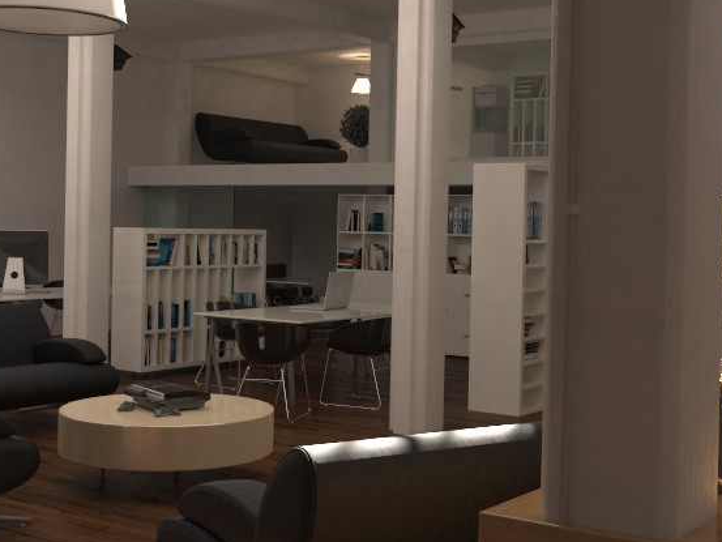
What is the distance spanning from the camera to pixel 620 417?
10.5 feet

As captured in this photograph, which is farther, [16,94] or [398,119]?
[16,94]

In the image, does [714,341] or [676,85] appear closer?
[676,85]

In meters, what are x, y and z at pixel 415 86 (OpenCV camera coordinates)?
(0.52, -1.76, 11.00)

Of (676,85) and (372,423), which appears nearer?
(676,85)

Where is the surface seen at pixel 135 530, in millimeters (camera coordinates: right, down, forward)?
(-1455, 1673, 7552)

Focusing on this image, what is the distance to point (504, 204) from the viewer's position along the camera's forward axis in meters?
12.4

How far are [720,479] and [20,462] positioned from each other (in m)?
5.08

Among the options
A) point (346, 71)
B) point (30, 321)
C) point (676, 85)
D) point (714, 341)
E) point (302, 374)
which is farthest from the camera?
point (346, 71)

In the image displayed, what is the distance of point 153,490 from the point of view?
847 centimetres

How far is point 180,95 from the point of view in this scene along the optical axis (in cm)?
2170

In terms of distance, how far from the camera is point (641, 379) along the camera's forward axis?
3171mm

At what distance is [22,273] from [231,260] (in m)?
2.92

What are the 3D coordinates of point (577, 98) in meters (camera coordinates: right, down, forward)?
(0.62, -0.49, 3.26)

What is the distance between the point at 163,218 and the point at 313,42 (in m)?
4.32

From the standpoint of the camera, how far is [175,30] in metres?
20.2

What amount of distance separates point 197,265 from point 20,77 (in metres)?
6.07

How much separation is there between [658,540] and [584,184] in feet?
3.26

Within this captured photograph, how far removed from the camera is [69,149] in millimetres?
13834

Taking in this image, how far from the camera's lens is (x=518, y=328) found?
12.3 meters

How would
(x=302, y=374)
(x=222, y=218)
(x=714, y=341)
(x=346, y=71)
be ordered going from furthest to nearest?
(x=346, y=71) → (x=222, y=218) → (x=302, y=374) → (x=714, y=341)

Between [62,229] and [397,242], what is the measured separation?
10.4 m

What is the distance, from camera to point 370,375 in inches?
610
